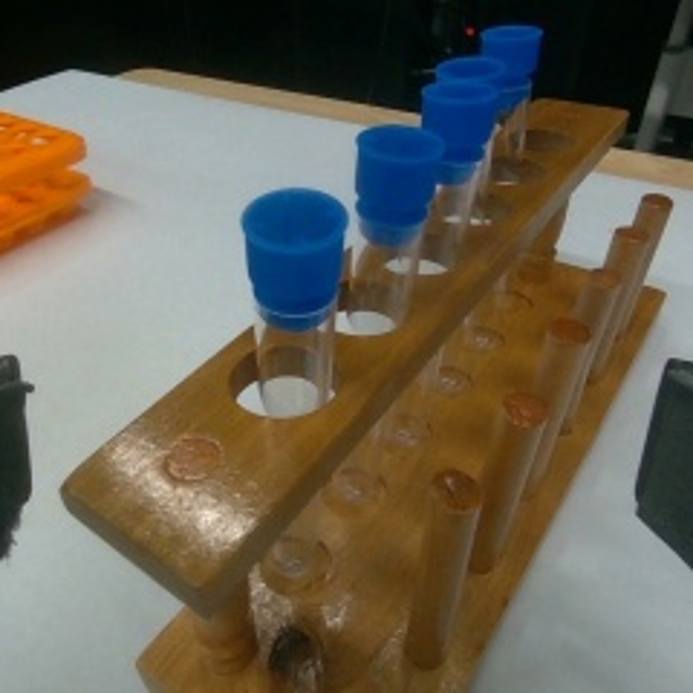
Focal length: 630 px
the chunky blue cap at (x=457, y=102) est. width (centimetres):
1.5
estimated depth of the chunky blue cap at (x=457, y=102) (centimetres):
13.2
